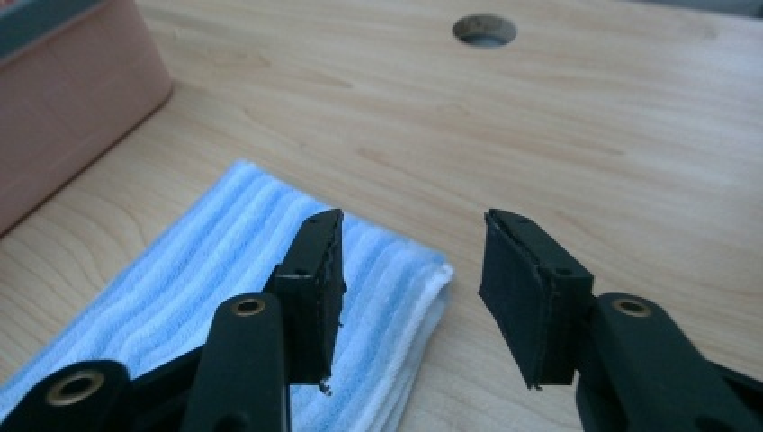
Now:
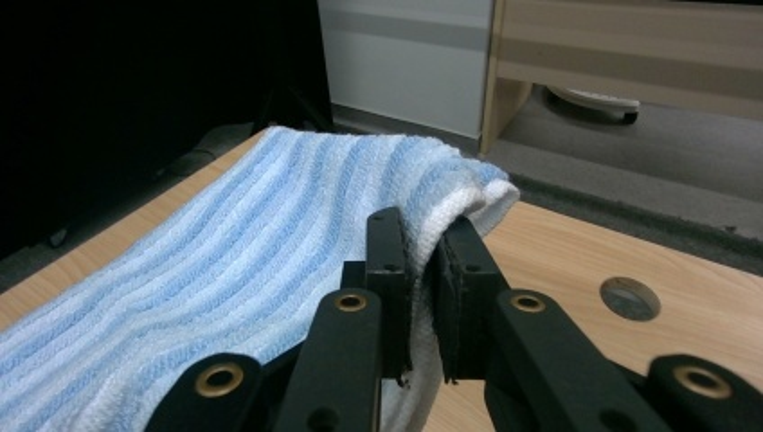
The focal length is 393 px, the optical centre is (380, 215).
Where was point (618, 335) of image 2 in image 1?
[462, 61]
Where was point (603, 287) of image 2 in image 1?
[457, 27]
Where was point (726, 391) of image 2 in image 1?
on the gripper
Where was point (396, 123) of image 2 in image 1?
out of view
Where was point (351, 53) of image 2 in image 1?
out of view
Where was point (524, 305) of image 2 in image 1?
on the gripper
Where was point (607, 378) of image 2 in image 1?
on the gripper
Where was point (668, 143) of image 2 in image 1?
out of view
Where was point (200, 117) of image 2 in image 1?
out of view
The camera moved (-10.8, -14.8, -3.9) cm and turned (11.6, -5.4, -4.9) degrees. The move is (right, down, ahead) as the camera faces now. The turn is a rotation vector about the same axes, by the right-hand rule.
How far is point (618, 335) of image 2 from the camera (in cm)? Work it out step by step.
Same point in image 1: (462, 61)
Lens distortion: small
With the camera's turn undone = (462, 61) rotated by (-11.6, 5.4, 4.9) degrees = (505, 153)
Parallax in y = 153 - 335 = -182 px
Pixels from centre = 153 - 215 = -62 px
Depth = (focal length * move down - pixels from centre * move ahead) / parallax = (393 * (-14.8) - (-62) * (-3.9)) / (-182) = (-5816.4 - 241.8) / (-182) = -6058.2 / (-182) = 33.3 cm
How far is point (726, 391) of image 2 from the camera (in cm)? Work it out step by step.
Same point in image 1: it moves with the camera, so can't triangulate
Depth by eye ~ 5.1 cm
